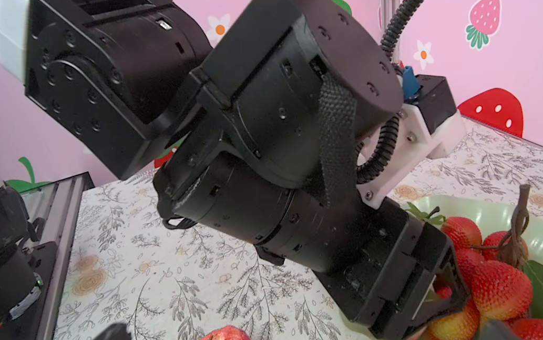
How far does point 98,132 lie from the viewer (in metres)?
0.152

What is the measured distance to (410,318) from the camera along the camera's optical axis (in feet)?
0.659

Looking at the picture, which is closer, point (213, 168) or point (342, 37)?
point (342, 37)

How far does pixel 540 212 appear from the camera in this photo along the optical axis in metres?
0.424

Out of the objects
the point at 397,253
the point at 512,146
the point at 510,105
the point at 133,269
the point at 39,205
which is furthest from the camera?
the point at 39,205

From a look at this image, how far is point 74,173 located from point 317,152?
0.732 metres

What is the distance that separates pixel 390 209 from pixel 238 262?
0.981 ft

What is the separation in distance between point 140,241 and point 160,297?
0.121 m

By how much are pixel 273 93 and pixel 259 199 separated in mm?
51

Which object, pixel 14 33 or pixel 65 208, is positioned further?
pixel 65 208

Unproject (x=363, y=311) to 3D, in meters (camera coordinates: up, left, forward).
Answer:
(-0.070, -0.050, 0.191)

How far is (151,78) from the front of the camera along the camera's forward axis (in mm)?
147

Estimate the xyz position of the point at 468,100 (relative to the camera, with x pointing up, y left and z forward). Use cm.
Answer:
(13.5, -41.2, 69.2)

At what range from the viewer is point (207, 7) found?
0.695 metres

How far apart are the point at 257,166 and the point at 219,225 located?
0.118 feet

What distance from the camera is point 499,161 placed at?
1.741 ft

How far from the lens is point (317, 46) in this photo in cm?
11.1

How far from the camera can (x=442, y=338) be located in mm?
268

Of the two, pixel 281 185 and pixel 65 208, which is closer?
pixel 281 185

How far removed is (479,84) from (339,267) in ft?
2.035

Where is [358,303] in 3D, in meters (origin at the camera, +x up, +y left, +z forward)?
(-0.067, -0.048, 0.193)

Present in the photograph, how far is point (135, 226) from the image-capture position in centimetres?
56.4

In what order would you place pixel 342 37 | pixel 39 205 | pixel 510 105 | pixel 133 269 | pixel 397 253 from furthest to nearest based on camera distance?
pixel 39 205, pixel 510 105, pixel 133 269, pixel 397 253, pixel 342 37
